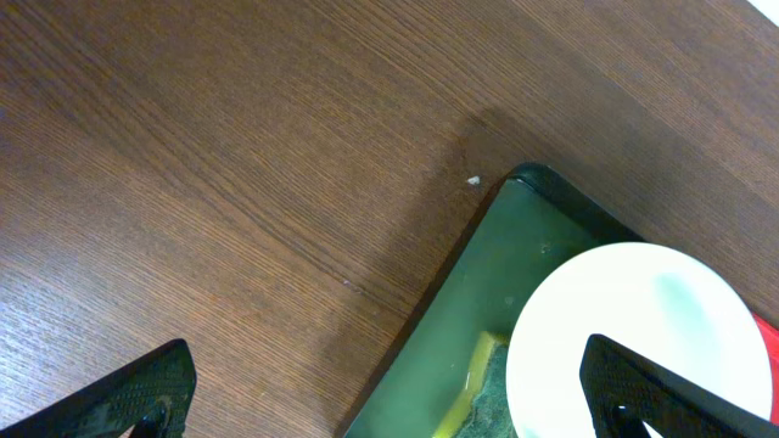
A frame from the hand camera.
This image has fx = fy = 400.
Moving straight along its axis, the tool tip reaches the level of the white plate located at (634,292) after 190 millimetres.
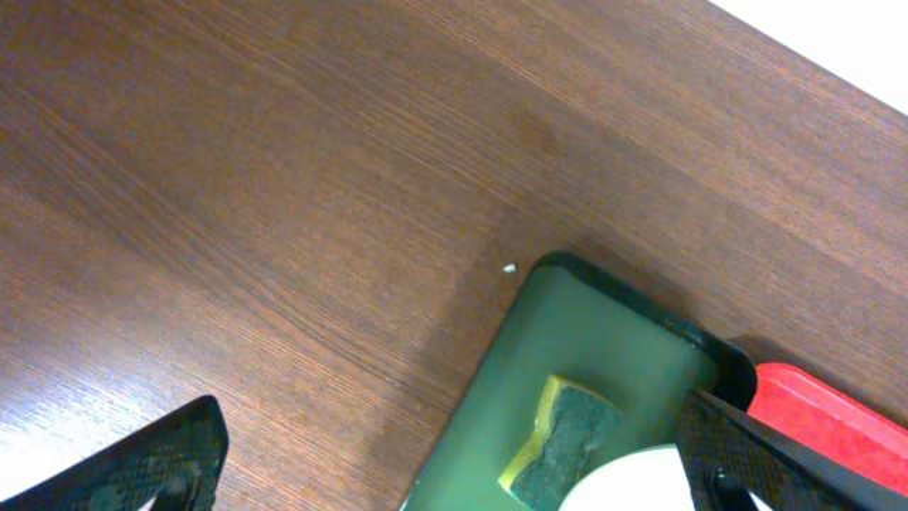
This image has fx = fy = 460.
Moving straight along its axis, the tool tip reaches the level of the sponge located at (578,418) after 194 millimetres.
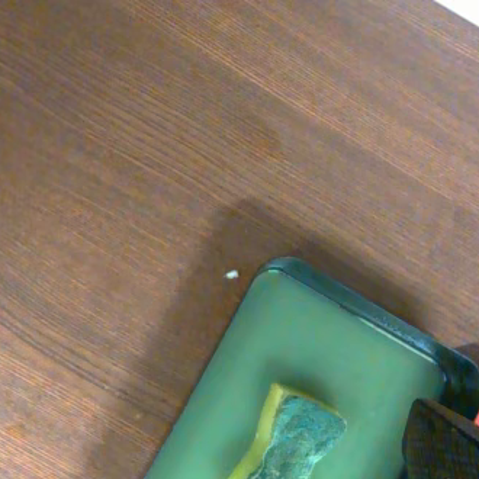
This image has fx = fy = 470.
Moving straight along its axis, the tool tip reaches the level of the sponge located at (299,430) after 181 millimetres.
